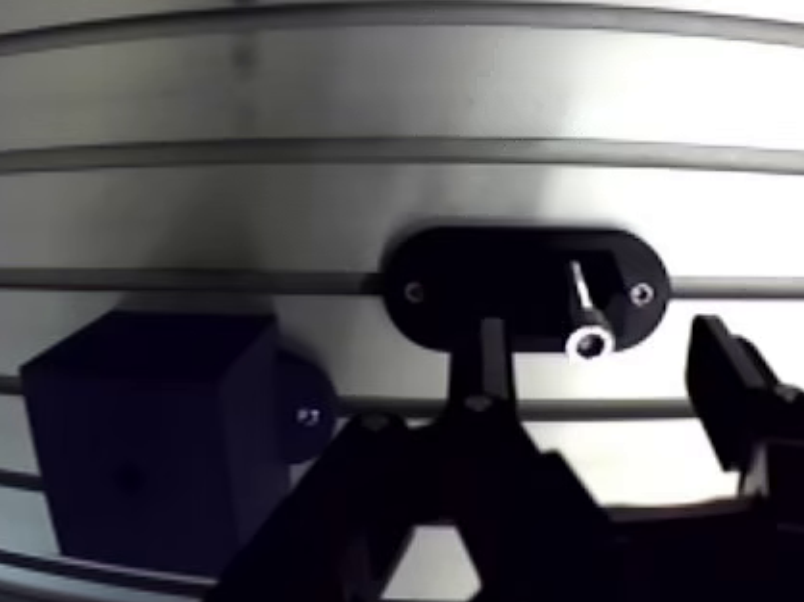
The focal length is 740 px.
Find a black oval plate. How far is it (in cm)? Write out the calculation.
Location: (470, 279)
Edges: (377, 283), (669, 296)
Span in pixels = √((669 − 377)² + (296 − 283)²) = 292 px
Actual span ≈ 10.6 cm
Distance = focal length × actual span / span in pixels = 740 × 10.6 / 292 = 26.9 cm
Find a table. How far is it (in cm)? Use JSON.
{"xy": [622, 75], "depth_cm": 25.7}
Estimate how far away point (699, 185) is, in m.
0.266
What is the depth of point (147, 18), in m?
0.257
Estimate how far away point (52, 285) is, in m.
0.280
